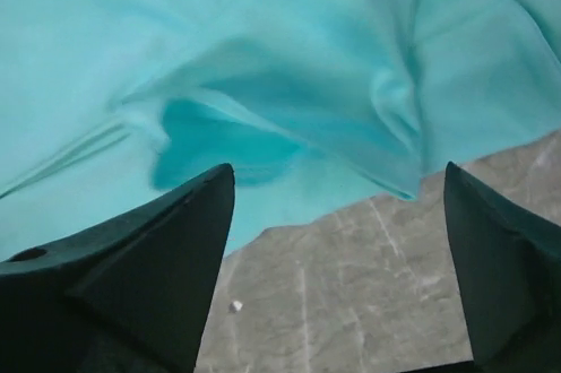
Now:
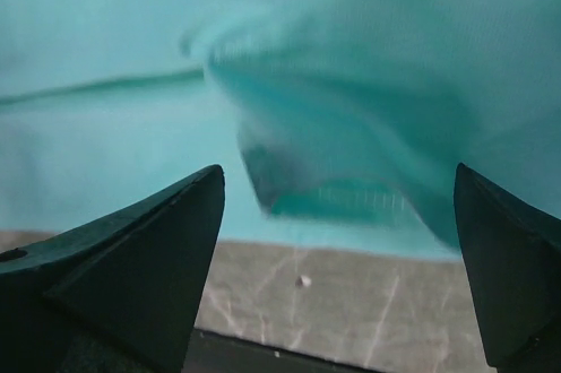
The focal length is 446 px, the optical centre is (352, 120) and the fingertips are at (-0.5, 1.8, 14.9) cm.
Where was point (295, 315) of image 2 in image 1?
[239, 351]
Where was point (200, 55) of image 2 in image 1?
[123, 108]
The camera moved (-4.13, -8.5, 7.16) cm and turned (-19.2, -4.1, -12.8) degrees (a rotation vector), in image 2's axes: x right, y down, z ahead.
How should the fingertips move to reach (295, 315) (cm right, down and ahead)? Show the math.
Same point in image 1: (239, 351)
Lens distortion: small
With the camera's turn undone = (239, 351) rotated by (19.2, 4.1, 12.8) degrees = (254, 160)
Disparity in y = 160 - 315 = -155 px
Pixels from centre = 160 - 120 = 40 px
Depth = (focal length * move down - pixels from centre * move ahead) / disparity = (446 * (-8.5) - 40 * 7.16) / (-155) = (-3791 - 286.4) / (-155) = -4077.4 / (-155) = 26.3 cm
Right of the camera = (x - centre x) * depth / focal length = (295 - 352) * 26.3 / 446 = -3.4 cm
Down from the camera = (y - centre y) * depth / focal length = (315 - 120) * 26.3 / 446 = 11.5 cm
Offset = (right, down, depth) - fingertips = (-3.4, 11.5, 26.3) - (-0.5, 1.8, 14.9) = (-2.9, 9.7, 11.4) cm
Is that point where the fingertips would close? no
